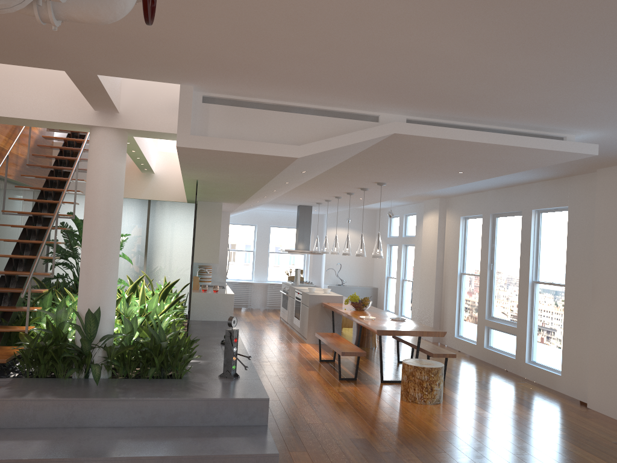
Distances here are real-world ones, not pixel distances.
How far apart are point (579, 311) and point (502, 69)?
440 centimetres

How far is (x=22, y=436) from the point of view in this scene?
3.81m

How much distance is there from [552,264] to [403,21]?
559 centimetres

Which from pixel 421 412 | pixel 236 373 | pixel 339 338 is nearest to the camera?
pixel 236 373

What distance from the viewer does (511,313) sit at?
312 inches

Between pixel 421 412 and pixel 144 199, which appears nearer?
pixel 421 412

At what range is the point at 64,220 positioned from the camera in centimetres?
872

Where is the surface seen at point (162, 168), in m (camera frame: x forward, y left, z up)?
(8.97, 2.44, 1.06)

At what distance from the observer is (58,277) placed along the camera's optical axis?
24.2 feet

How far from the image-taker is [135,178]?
8.87 meters

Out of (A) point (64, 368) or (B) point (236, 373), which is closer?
(A) point (64, 368)

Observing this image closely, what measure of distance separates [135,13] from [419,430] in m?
4.13

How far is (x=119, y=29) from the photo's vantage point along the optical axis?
2843mm

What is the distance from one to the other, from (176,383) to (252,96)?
2.52 meters

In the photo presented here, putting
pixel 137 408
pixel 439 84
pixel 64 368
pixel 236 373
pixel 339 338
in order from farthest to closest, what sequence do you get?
pixel 339 338
pixel 236 373
pixel 64 368
pixel 137 408
pixel 439 84

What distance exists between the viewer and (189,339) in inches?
208

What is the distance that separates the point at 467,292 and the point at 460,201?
5.26 ft

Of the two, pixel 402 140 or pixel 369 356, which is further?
pixel 369 356

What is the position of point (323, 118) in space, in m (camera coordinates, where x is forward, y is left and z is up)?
(4.11, -0.12, 0.87)

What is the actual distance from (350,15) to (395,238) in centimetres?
1022

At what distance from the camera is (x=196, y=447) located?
3.80 m

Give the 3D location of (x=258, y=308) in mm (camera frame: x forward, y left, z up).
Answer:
(13775, 1297, -1980)

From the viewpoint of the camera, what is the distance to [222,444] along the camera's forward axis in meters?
3.87
